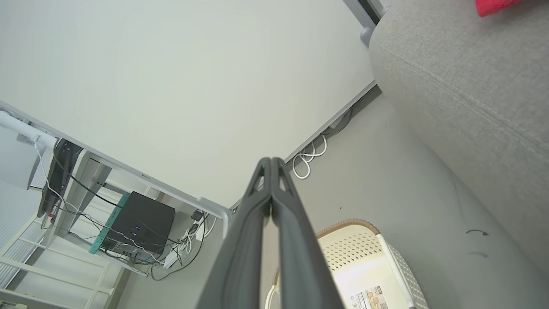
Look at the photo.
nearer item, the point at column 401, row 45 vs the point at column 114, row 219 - the point at column 401, row 45
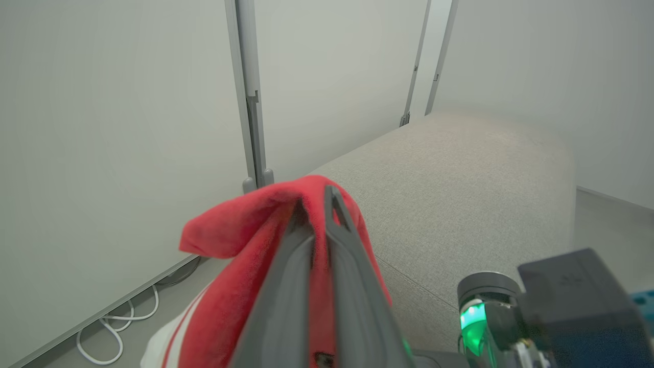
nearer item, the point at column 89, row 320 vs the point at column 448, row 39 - the point at column 89, row 320
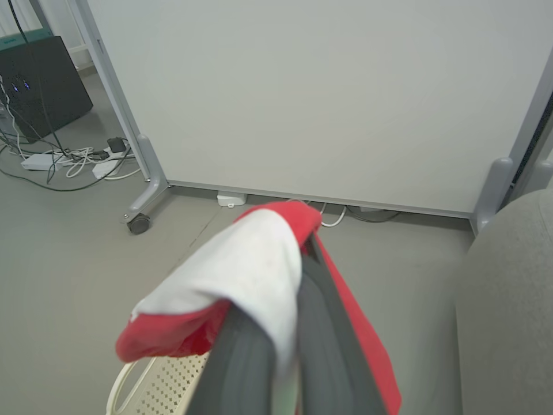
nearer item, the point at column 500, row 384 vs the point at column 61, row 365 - the point at column 500, row 384
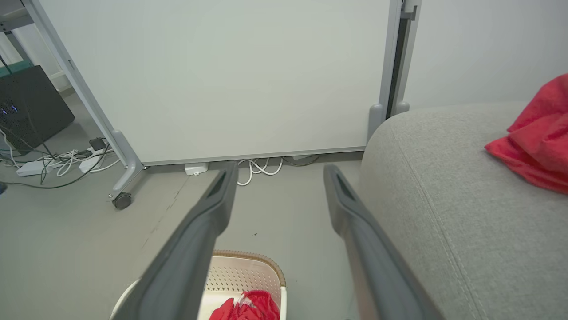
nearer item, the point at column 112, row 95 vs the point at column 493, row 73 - the point at column 493, row 73
